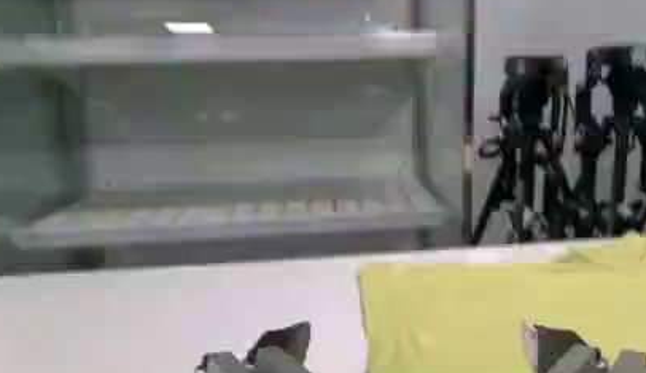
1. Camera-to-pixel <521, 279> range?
approximately 58.9 centimeters
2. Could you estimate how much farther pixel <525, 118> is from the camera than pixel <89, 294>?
approximately 61.6 centimeters
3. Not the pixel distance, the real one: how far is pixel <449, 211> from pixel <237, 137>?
approximately 65.6 centimeters
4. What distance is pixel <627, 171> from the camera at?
approximately 139.6 centimeters
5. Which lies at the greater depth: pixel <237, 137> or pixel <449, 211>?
pixel <237, 137>
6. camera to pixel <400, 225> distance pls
approximately 113.1 centimeters
